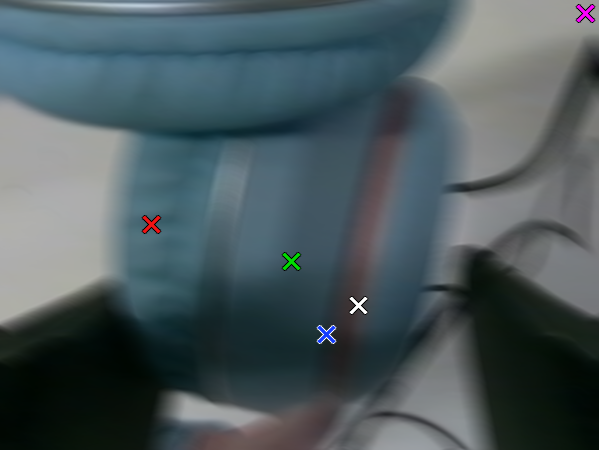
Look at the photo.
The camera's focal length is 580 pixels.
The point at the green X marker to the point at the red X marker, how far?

2.4cm

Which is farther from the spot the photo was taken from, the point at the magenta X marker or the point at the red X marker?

the point at the magenta X marker

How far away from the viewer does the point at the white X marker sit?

9.9cm

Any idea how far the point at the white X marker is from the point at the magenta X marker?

27.3cm

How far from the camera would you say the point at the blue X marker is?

10.1cm

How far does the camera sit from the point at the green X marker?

9.7cm

